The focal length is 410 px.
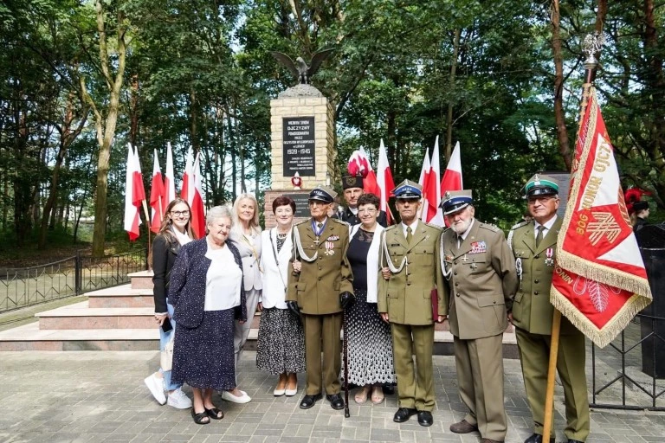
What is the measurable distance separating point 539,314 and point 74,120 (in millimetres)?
26412

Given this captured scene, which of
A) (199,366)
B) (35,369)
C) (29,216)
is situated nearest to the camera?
(199,366)

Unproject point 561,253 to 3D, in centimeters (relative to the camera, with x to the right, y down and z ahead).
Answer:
(157, 22, 283)

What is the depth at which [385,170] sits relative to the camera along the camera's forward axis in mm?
8016

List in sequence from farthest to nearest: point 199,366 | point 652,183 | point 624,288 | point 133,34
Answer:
point 133,34 → point 652,183 → point 199,366 → point 624,288

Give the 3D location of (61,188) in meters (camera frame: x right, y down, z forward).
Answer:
(-15.04, -1.85, 22.91)

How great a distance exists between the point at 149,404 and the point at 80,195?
91.5ft

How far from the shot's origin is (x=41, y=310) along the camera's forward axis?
8344 millimetres

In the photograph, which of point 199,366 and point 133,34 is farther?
point 133,34

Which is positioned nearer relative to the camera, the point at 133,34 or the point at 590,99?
the point at 590,99

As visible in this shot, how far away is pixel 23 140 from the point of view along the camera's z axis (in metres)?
21.7

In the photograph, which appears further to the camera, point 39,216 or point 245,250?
point 39,216

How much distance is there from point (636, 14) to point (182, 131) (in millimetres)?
19269

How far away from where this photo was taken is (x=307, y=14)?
15.7 m

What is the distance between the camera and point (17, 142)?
2127 centimetres

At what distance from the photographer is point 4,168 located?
1844 centimetres

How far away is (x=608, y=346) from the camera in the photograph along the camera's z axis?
5863 millimetres

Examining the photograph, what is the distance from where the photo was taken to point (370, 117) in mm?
18938

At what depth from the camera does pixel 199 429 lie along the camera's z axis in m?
3.40

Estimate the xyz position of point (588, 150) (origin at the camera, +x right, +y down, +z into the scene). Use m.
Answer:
(1.83, -0.51, 2.95)

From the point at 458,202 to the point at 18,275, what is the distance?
16990 mm

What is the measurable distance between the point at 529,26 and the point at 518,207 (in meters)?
7.33

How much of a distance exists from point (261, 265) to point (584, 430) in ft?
9.61
